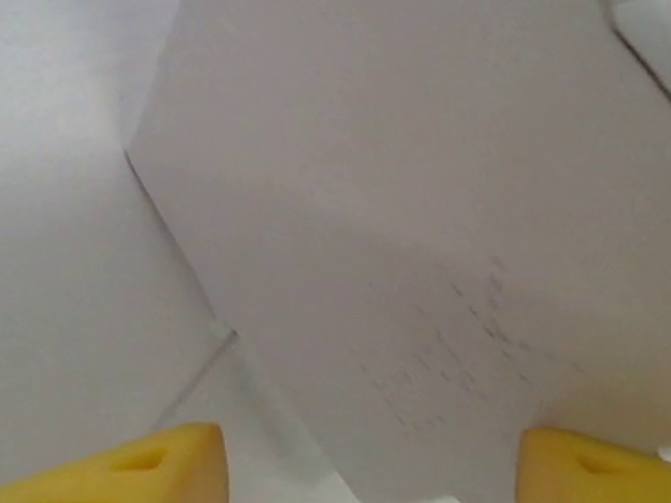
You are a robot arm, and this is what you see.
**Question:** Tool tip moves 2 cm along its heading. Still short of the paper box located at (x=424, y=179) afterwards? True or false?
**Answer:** False.

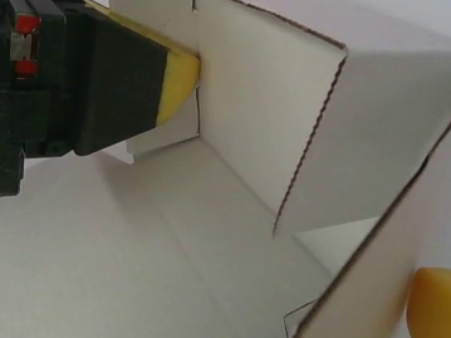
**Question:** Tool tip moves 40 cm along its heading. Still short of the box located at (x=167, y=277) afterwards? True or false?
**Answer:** False.

